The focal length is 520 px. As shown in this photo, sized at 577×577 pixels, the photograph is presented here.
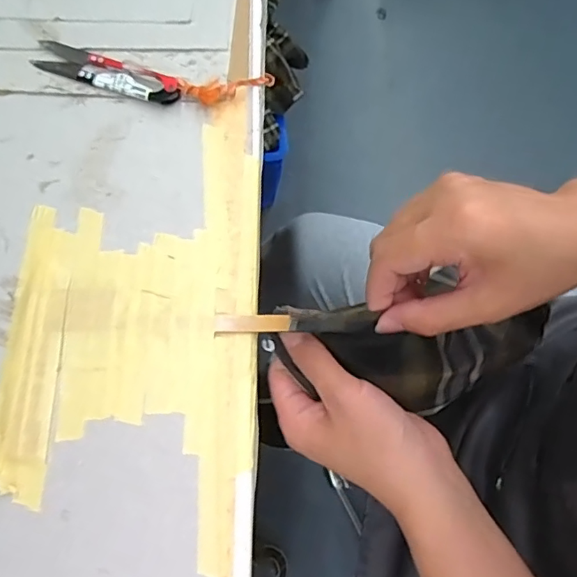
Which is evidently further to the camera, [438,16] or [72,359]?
[438,16]

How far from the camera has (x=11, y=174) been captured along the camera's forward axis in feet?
1.055

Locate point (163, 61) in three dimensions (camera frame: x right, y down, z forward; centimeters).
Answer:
(-8.5, -15.4, 35.4)

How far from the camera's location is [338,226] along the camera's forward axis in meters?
0.629

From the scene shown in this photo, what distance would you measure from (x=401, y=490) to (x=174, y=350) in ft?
0.459

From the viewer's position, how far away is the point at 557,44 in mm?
1479

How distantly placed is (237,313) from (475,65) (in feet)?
4.785

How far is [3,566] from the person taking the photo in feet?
0.812

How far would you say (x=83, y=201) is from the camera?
0.314 meters

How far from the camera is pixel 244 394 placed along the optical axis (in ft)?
0.919

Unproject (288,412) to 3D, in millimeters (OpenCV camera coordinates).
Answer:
(0, 73, 306)

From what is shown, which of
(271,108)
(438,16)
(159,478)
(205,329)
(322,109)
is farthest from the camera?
(438,16)

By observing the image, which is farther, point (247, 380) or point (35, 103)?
point (35, 103)

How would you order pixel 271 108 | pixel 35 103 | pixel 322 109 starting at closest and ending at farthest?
pixel 35 103 → pixel 271 108 → pixel 322 109

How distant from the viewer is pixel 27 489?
259mm

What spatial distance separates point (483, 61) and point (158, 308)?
58.79 inches

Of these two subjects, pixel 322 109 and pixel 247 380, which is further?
pixel 322 109

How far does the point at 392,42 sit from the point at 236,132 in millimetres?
1245

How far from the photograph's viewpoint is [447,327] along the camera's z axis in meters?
0.267

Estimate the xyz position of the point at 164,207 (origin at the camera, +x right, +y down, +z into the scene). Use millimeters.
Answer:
(-75, -49, 315)

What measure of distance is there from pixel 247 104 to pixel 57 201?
0.135 m

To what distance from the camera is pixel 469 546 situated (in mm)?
260
